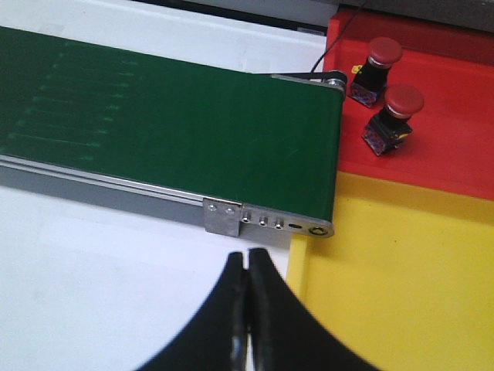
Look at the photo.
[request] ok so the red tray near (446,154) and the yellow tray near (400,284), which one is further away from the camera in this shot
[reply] red tray
